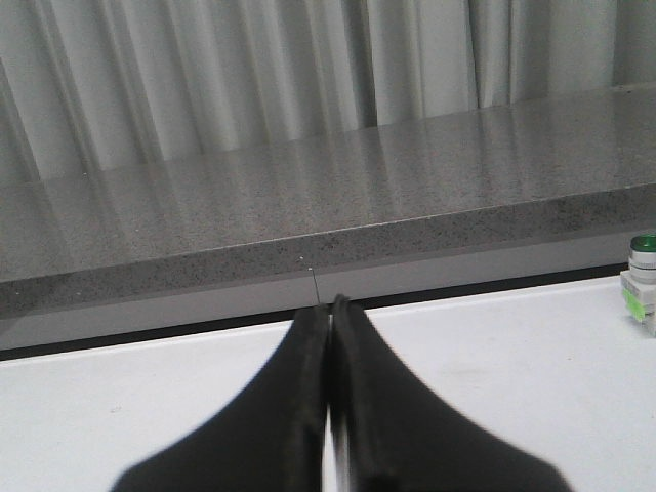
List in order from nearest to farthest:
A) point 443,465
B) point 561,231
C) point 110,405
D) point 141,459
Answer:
point 443,465
point 141,459
point 110,405
point 561,231

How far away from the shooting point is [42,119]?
1.112 meters

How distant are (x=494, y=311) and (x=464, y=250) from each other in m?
0.066

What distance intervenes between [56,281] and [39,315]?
5.1 cm

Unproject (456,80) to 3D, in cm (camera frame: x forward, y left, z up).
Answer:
(107.1, -27.1, 30.3)

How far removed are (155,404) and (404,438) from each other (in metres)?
0.441

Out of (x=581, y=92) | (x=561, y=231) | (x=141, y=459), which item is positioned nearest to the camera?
(x=141, y=459)

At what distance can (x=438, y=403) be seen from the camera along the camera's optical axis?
0.252ft

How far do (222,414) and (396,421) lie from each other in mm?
25

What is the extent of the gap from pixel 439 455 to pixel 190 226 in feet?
1.932

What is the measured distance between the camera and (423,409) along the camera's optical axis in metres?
0.075

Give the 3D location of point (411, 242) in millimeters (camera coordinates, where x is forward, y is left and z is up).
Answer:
(514, -85, -20)

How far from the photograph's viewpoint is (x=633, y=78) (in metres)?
1.128

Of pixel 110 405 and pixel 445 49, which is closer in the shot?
pixel 110 405

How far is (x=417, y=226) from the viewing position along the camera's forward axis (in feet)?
1.666

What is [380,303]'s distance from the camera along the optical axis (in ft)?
1.818

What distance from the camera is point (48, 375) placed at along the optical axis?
1.748 ft

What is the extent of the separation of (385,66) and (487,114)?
0.237m

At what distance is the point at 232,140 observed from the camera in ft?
3.705

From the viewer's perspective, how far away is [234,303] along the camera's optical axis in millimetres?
557

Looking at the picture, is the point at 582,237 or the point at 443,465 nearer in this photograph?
the point at 443,465

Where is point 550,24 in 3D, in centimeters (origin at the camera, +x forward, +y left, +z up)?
(106.8, -46.8, 41.9)
